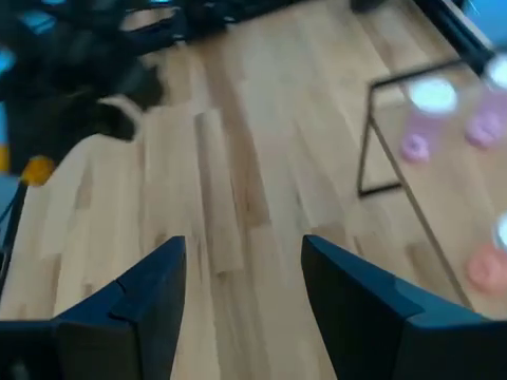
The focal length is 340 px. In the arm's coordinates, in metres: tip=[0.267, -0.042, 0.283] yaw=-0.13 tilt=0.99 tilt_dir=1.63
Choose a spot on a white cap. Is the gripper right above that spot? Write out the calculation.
White cap: at (432, 91)
Spot straight below the gripper: (312, 370)
Gap right in the image ≈ 0.113 m
Gap up in the image ≈ 0.134 m
Image right, in the arm's axes = (cos(yaw), sin(yaw)) = (cos(-0.13), sin(-0.13)) = (0.992, -0.130)
Image up, in the arm's axes = (-sin(yaw), cos(yaw)) = (0.130, 0.992)
Move = gap right × image right + gap up × image up = 0.113 × (0.992, -0.130) + 0.134 × (0.130, 0.992) = (0.130, 0.118) m
New position = tip + move = (0.267, -0.042) + (0.130, 0.118) = (0.397, 0.076) m
Distance to move = √(0.130² + 0.118²) = 0.176 m
Lined up (within 0.02 m)? 0.176 ≥ 0.02, so no
